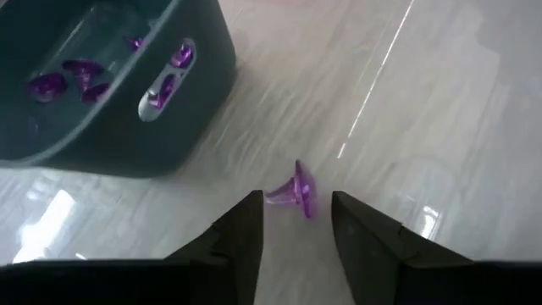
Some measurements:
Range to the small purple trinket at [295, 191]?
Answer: 116 mm.
